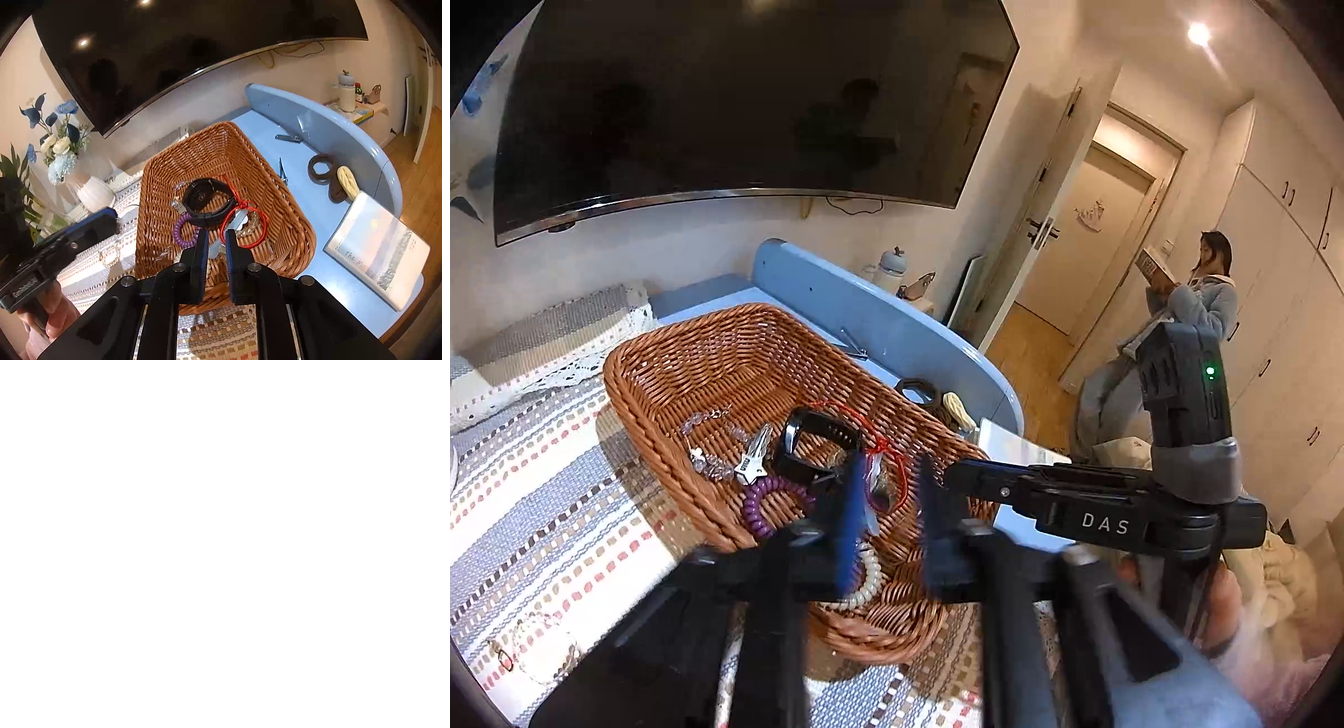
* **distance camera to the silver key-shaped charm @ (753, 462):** 8.8 inches
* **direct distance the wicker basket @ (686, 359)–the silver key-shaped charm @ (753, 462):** 4.7 inches
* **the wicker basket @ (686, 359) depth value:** 10.3 inches
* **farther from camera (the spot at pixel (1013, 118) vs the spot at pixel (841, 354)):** the spot at pixel (1013, 118)
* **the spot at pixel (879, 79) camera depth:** 13.3 inches
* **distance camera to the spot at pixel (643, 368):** 8.7 inches
